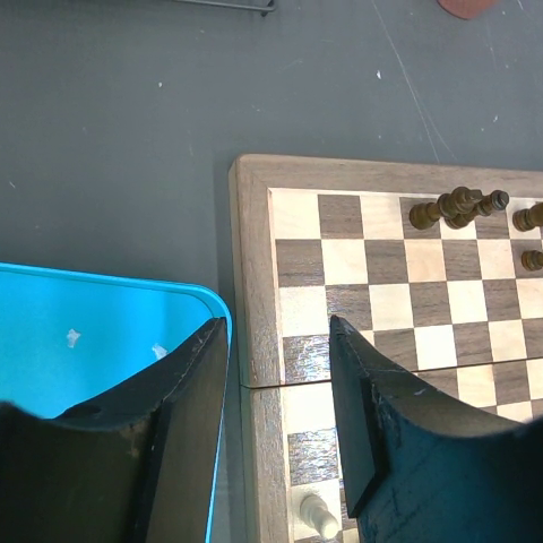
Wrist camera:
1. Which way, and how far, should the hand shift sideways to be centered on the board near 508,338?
right 0.166 meters
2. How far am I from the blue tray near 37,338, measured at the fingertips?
0.167 meters
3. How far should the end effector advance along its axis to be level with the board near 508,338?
0.086 meters
